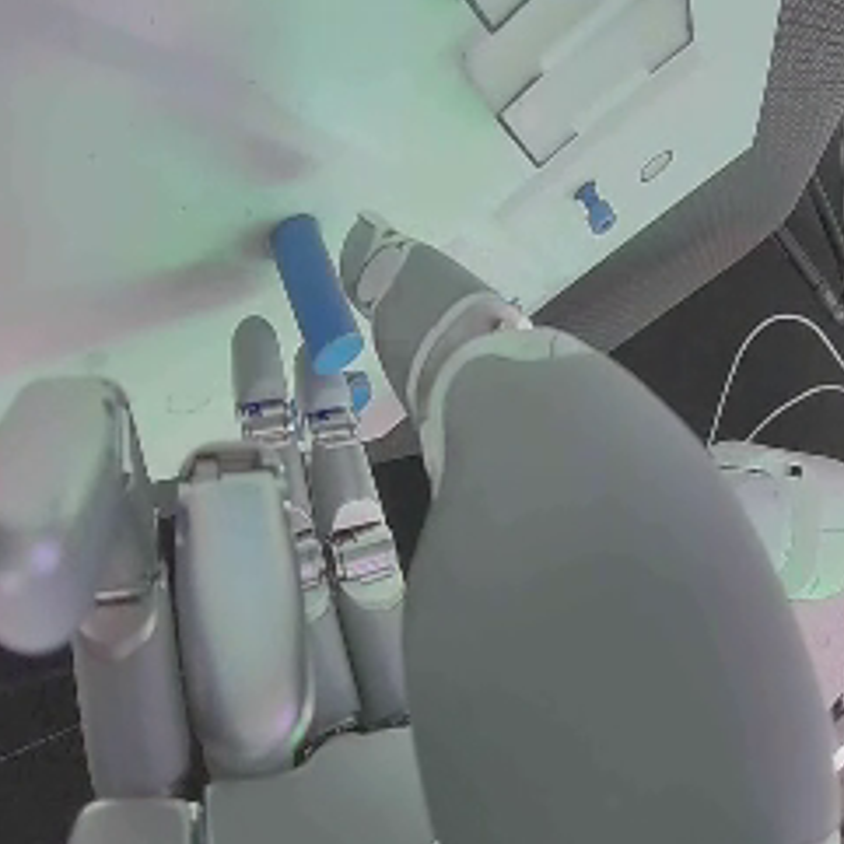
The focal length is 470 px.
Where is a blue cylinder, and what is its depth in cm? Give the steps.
Position in the image: (334, 341)
Edge pixels: (287, 223), (343, 366)
Apparent span = sqrt((343 - 287)^2 + (366 - 223)^2) = 154 px
Actual span ≈ 4.0 cm
Distance = focal length * actual span / apparent span = 470 * 4.0 / 154 = 12.2 cm
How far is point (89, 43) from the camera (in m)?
0.07
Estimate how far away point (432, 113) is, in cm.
13.8
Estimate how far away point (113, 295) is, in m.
0.12
